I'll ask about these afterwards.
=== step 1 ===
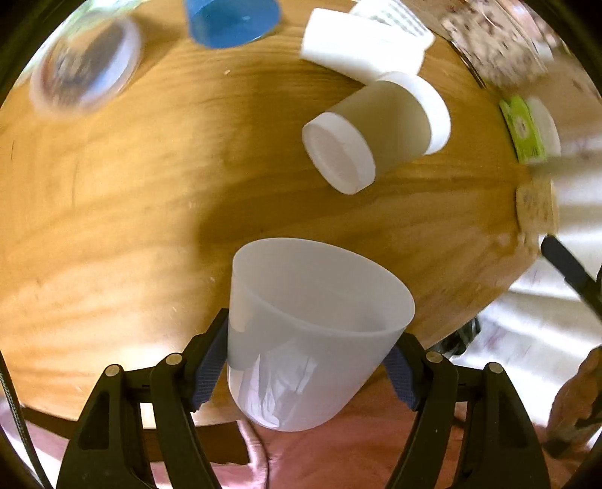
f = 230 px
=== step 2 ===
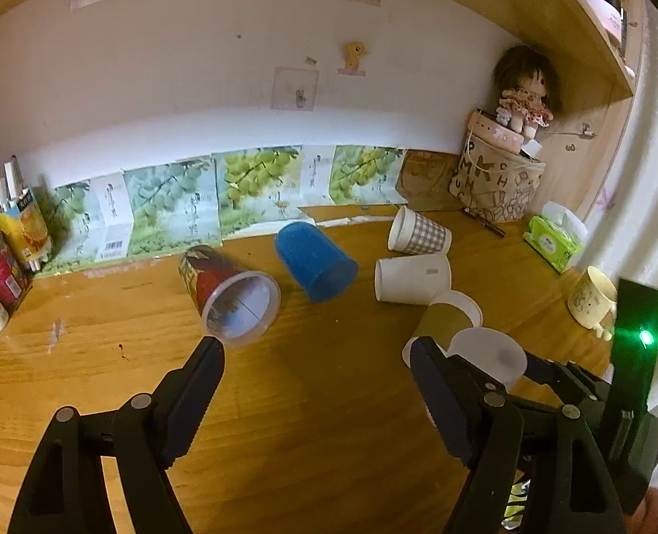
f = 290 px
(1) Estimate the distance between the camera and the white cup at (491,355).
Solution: The depth of the white cup at (491,355) is 7.8 inches.
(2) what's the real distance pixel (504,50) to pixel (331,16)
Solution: Measured in 3D, the distance from pixel (504,50) to pixel (331,16) is 17.1 inches.
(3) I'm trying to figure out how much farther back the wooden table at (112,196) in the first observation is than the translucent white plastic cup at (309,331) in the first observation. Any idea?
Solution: Behind the translucent white plastic cup at (309,331) in the first observation, at a greater camera distance, sits the wooden table at (112,196) in the first observation, by 2.3 inches.
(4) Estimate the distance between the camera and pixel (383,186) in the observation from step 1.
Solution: Looking through the camera, pixel (383,186) in the observation from step 1 is about 7.2 inches away.
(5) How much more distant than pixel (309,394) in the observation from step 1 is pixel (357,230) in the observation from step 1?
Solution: The depth of pixel (357,230) in the observation from step 1 exceeds that of pixel (309,394) in the observation from step 1 by 4.0 inches.
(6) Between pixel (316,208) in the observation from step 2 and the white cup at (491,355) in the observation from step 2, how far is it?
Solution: The actual distance between the white cup at (491,355) in the observation from step 2 and pixel (316,208) in the observation from step 2 is close to 15.9 inches.
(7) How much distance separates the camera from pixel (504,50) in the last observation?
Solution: Judging by eye, pixel (504,50) in the last observation is 17.5 inches from the camera.
